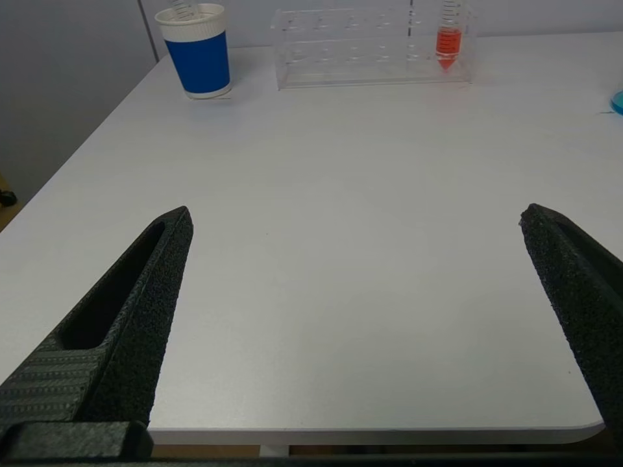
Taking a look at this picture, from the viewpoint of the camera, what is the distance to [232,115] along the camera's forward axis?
0.48 m

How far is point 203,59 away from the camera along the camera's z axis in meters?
0.49

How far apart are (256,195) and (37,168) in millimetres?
783

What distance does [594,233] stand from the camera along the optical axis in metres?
0.29

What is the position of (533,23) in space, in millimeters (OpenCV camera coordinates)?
(334, -316, 608)

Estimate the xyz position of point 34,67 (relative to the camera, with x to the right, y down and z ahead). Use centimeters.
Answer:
(-48.9, -29.4, 75.3)

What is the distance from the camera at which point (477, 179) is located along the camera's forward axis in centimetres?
34.8

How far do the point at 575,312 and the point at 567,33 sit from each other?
0.69 meters

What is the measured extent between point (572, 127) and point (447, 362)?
307mm

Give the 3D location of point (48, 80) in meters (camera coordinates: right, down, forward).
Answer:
(-0.474, -0.277, 0.767)

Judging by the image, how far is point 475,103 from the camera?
45.4 cm

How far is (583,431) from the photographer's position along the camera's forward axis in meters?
0.19

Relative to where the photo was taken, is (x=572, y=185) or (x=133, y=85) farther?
(x=133, y=85)

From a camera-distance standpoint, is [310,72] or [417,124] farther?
[310,72]

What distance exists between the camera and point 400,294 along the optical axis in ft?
0.87

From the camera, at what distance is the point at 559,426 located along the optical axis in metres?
0.19

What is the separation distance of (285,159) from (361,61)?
8.06 inches

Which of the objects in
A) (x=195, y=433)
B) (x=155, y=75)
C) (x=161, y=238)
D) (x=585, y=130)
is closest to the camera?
(x=161, y=238)

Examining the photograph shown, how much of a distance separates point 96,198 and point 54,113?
0.57 m

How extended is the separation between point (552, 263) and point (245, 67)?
1.874ft

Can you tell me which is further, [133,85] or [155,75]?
[133,85]

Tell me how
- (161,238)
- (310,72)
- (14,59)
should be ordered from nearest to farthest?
1. (161,238)
2. (310,72)
3. (14,59)

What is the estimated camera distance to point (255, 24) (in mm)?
646
